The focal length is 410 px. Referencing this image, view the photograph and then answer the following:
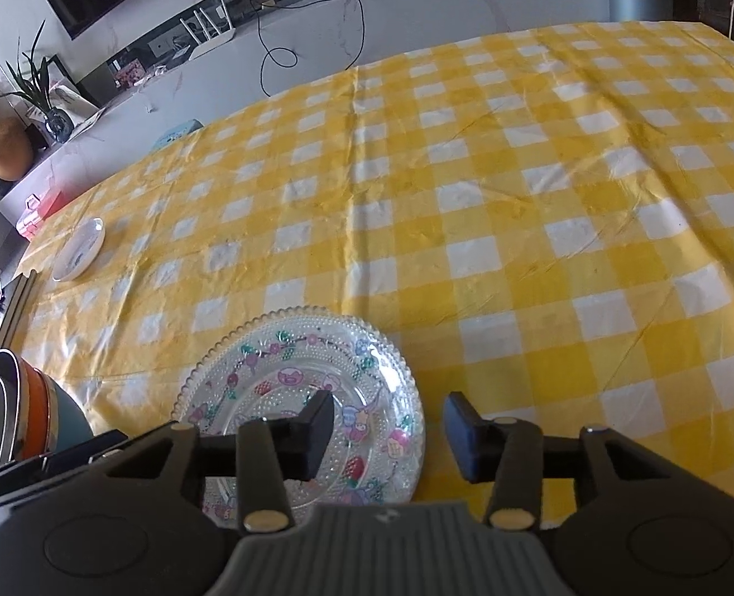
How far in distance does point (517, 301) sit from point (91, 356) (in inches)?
13.74

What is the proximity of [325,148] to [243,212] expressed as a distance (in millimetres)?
95

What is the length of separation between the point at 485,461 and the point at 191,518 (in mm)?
64

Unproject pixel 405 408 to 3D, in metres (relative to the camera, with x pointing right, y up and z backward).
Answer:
(0.017, -0.051, -0.187)

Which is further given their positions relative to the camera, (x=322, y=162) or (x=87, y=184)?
(x=87, y=184)

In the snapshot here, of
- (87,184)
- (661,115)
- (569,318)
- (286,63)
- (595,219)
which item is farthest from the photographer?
(87,184)

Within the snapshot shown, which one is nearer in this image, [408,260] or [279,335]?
[279,335]

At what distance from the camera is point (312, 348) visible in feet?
0.748

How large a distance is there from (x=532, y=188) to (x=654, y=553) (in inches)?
10.08

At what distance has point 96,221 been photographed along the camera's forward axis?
1.449 feet

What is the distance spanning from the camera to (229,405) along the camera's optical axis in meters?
0.223

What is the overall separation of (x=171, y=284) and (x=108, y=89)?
1.925 metres

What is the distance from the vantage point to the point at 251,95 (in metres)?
1.418

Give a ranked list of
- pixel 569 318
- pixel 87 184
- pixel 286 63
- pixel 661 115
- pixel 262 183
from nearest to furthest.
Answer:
1. pixel 569 318
2. pixel 661 115
3. pixel 262 183
4. pixel 286 63
5. pixel 87 184

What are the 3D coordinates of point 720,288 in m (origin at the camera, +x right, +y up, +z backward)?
(0.196, 0.006, -0.171)

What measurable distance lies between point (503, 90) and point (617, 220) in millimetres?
189

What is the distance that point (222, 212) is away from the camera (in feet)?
1.190

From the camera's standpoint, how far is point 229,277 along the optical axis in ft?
1.003

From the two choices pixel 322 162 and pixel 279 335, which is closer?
pixel 279 335

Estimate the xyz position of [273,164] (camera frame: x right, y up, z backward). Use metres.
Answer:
(-0.091, 0.127, -0.380)

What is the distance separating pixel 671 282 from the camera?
18.9cm

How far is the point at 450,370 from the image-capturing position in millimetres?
208

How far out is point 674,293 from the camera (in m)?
0.185
